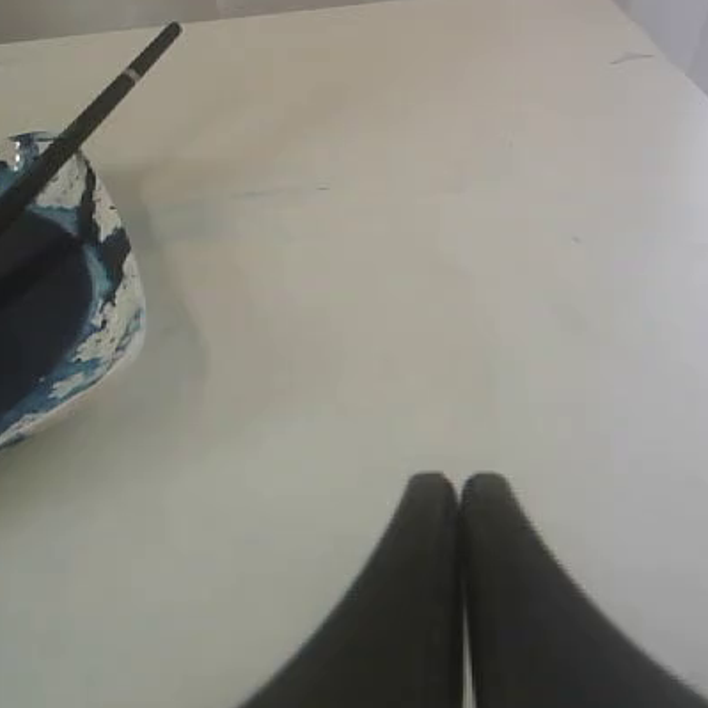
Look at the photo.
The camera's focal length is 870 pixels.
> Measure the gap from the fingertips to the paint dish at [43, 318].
About 12.1in straight-line.
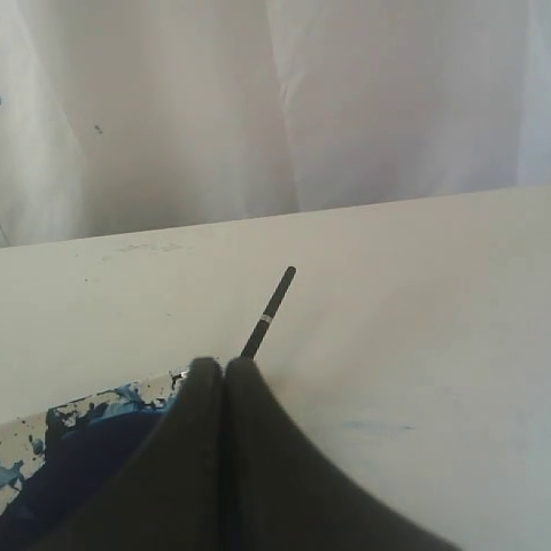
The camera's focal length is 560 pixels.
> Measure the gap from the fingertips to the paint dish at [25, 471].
About 14.6in straight-line.
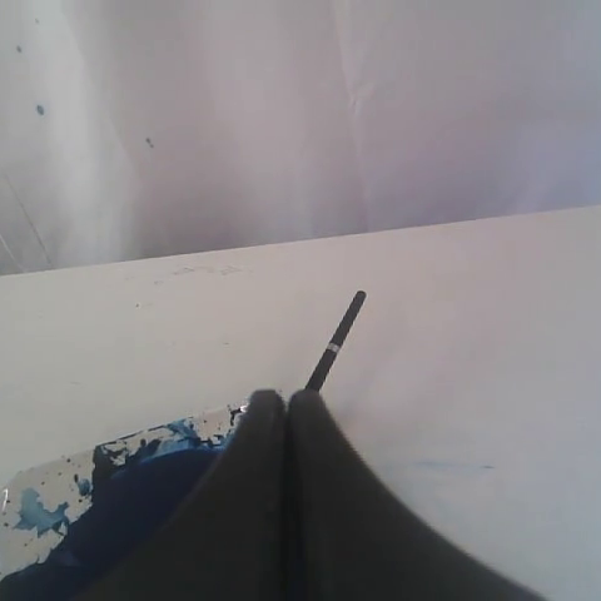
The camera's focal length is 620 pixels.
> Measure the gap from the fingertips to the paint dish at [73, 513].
About 14.6in straight-line.
